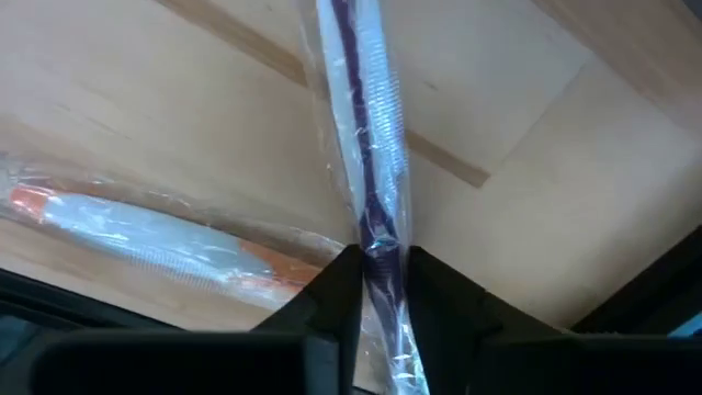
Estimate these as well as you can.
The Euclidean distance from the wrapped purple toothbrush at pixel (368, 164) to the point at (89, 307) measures 11 centimetres.
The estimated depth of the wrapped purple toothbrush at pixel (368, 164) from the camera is 9 centimetres.
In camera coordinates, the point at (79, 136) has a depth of 9 centimetres.
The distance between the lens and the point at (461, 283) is 8 centimetres.
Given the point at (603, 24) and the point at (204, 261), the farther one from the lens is the point at (204, 261).
